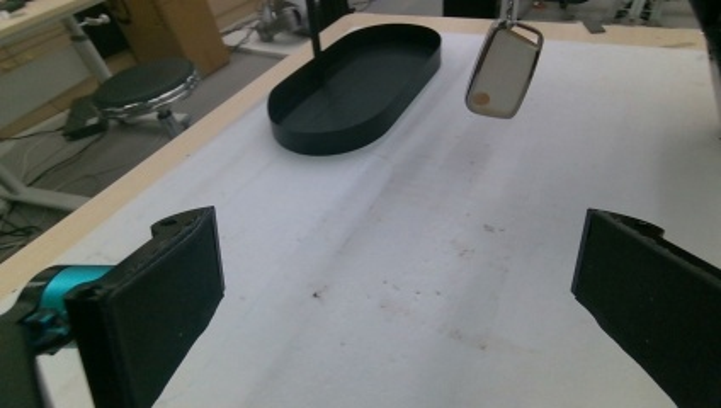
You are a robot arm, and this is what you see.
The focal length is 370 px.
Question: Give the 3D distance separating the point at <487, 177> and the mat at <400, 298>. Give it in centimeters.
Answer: 14.8 cm

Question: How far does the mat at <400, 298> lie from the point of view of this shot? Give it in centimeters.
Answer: 26.3 cm

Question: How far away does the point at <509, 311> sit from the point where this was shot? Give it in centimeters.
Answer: 24.5 cm

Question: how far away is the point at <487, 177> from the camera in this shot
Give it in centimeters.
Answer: 33.9 cm

